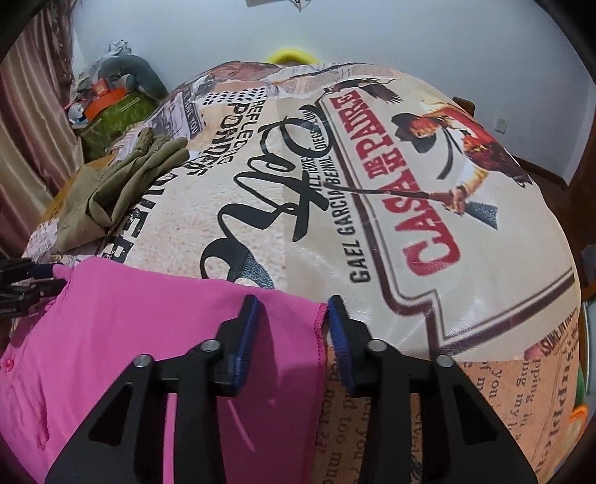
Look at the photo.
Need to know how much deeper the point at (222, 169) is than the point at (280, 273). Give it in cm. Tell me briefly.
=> 8.3 cm more distance.
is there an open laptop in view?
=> no, there isn't
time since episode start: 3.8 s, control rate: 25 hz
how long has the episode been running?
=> 3.8 s
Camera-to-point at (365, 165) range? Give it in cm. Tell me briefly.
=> Around 19.5 cm.
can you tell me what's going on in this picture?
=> black gripper jaws are at a pink piece of fabric with a button on a surface covered in a poster-style print, with an olive cloth and some clutter behind it.
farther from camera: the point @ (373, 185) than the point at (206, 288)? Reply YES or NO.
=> YES
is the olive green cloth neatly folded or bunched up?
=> bunched up
